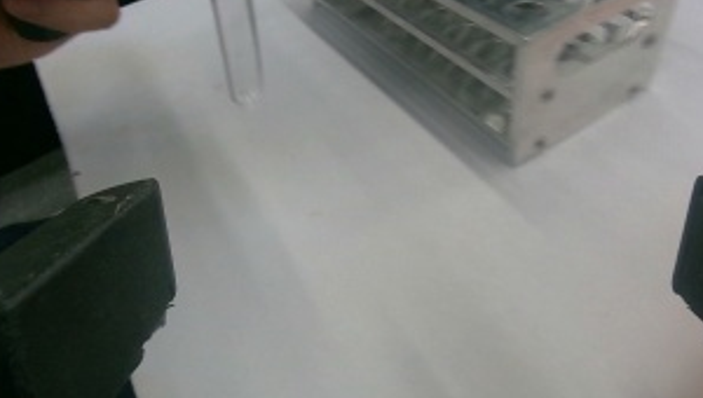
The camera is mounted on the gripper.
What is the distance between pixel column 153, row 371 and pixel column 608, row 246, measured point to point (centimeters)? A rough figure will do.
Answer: 20cm.
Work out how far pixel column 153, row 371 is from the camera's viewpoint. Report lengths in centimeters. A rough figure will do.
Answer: 22cm.
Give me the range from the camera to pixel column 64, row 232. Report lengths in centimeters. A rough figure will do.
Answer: 7cm.
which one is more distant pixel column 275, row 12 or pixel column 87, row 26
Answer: Pixel column 275, row 12.
